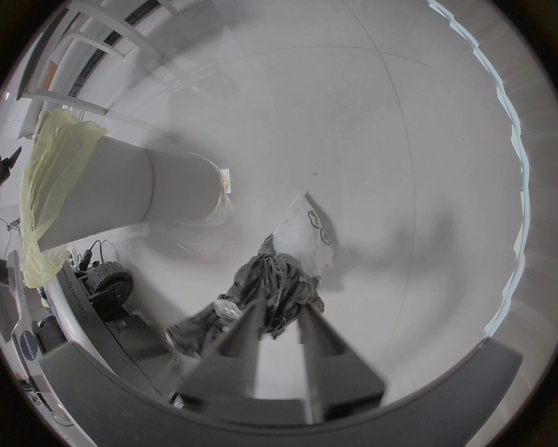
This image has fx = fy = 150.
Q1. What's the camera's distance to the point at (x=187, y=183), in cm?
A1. ~24.5 cm

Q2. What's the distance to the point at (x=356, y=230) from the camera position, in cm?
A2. ~21.5 cm

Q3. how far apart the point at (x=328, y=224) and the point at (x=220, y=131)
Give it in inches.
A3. ~9.3 in

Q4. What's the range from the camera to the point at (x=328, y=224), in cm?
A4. ~22.1 cm

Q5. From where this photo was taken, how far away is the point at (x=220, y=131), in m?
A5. ~0.223 m

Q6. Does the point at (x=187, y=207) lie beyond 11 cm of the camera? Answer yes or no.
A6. Yes

